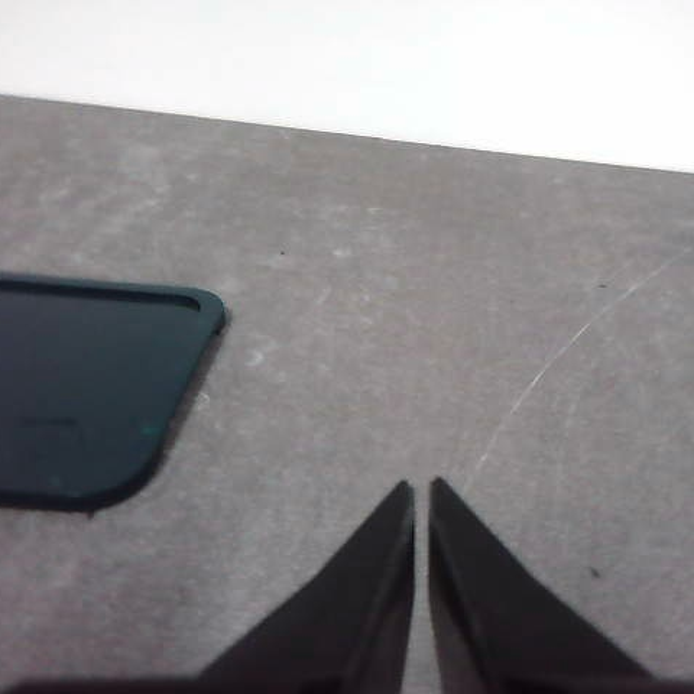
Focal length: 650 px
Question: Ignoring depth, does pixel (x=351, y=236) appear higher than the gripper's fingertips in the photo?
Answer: yes

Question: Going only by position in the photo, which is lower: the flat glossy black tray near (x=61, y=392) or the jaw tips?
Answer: the jaw tips

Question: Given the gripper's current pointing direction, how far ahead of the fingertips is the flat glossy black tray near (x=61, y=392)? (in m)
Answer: 0.170 meters

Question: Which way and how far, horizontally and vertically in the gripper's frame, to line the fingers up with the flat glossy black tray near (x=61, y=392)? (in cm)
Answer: 16.5 centimeters to the left / 5.7 centimeters down

